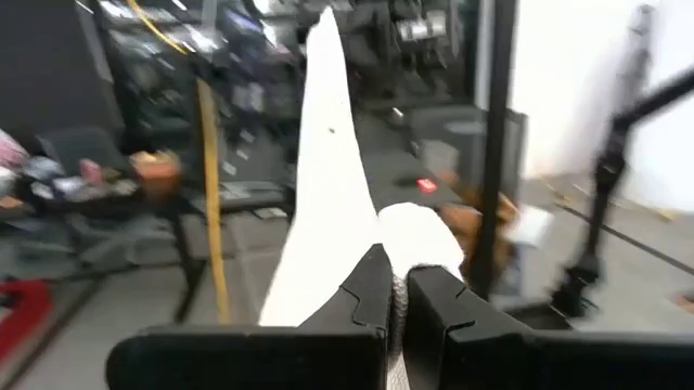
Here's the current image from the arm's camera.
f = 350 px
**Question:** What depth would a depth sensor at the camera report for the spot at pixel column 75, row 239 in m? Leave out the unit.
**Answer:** 2.80

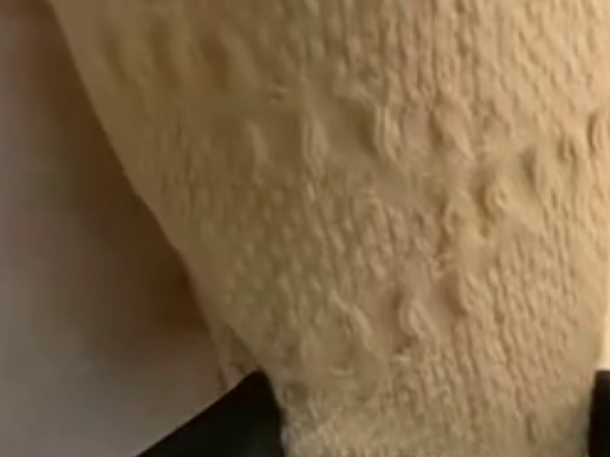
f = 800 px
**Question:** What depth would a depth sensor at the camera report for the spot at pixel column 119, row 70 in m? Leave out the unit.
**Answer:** 0.08

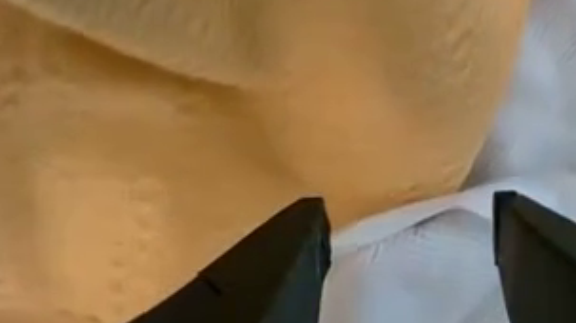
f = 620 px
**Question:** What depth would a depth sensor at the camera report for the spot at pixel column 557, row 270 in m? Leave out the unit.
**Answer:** 0.08

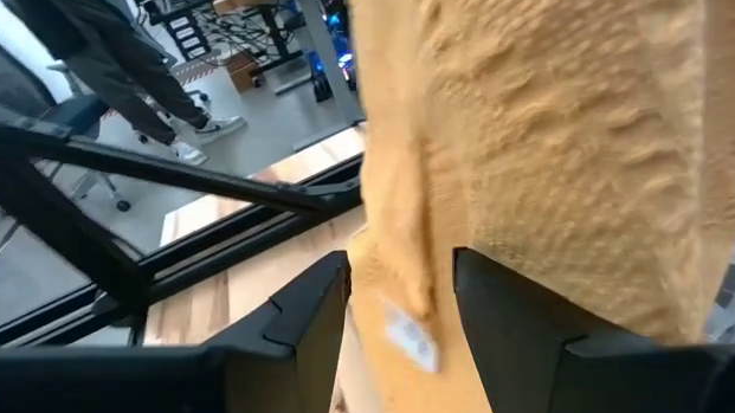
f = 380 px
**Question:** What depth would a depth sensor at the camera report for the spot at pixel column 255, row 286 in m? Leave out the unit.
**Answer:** 0.40

